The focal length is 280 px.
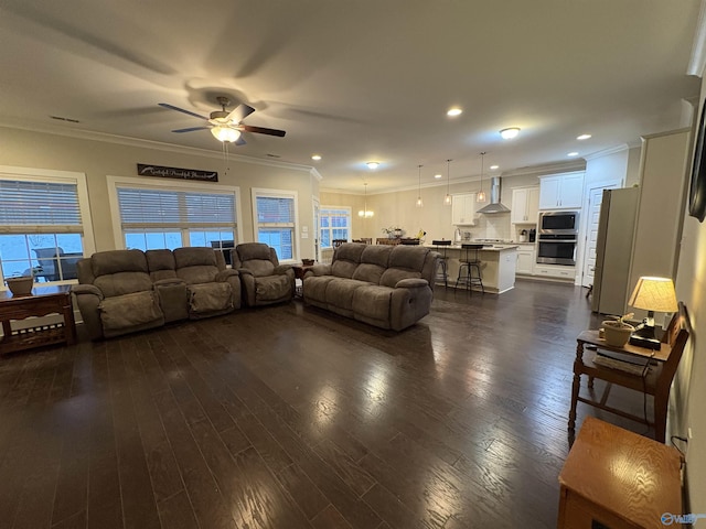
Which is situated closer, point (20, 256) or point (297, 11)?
point (297, 11)

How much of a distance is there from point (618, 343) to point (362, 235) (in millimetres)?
9833

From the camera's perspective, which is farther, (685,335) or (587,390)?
(587,390)

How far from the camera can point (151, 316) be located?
12.0 feet

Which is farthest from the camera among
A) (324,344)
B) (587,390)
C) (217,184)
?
(217,184)

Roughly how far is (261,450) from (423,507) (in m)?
0.99

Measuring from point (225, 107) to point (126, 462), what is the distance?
3365 millimetres

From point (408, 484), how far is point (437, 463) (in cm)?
24

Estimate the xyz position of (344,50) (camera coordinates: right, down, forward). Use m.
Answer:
(-0.07, -1.71, 2.21)

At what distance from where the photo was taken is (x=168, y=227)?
491 cm

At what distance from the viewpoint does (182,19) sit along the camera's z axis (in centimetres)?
188

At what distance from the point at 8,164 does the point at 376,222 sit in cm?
916

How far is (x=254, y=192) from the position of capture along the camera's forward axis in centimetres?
571

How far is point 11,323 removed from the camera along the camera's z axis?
11.9ft

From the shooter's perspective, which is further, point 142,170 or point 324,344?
point 142,170

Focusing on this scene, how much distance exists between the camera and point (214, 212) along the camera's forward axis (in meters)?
5.36

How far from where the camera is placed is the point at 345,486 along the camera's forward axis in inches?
58.7

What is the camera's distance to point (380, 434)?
187 cm

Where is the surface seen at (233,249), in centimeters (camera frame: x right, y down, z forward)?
(-218, -27, 506)

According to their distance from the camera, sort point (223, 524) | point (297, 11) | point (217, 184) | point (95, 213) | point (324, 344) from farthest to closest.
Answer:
point (217, 184)
point (95, 213)
point (324, 344)
point (297, 11)
point (223, 524)

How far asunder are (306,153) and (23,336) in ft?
15.5

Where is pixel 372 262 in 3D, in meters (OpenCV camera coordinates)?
(0.32, -0.03, 4.62)

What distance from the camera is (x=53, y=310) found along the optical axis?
324 centimetres
